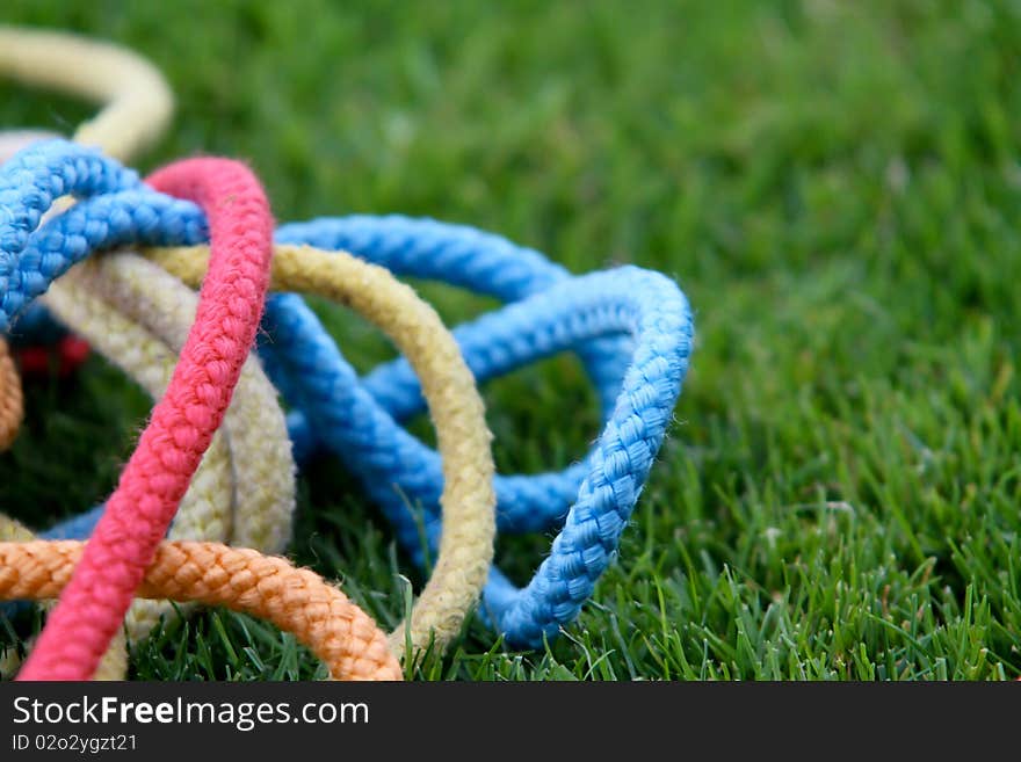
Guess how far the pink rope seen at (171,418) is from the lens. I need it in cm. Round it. 32 centimetres
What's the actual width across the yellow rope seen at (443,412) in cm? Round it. 1 centimetre
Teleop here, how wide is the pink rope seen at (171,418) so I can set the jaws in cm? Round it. 1 centimetre
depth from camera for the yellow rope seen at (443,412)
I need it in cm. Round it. 36 centimetres
